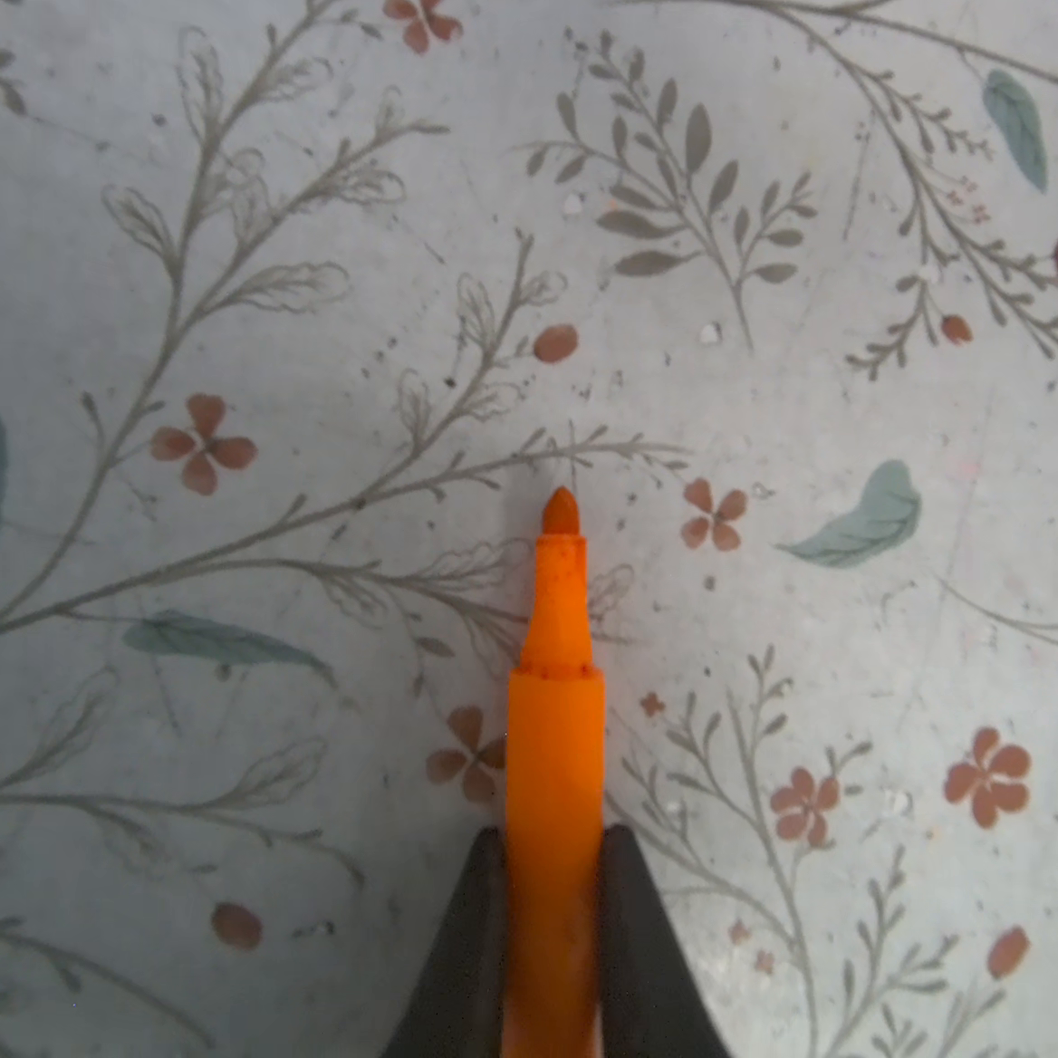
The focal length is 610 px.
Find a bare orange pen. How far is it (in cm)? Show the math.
Pixel: (552, 825)
Edge pixels: (507, 772), (603, 773)
Size in pixels = √((603 - 507)² + (773 - 772)²) = 96 px
Physical size ≈ 1.4 cm
Depth = focal length · physical size / size in pixels = 610 · 1.4 / 96 = 8.9 cm
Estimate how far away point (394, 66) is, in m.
0.101
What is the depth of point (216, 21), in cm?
9.8
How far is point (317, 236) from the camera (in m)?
0.098
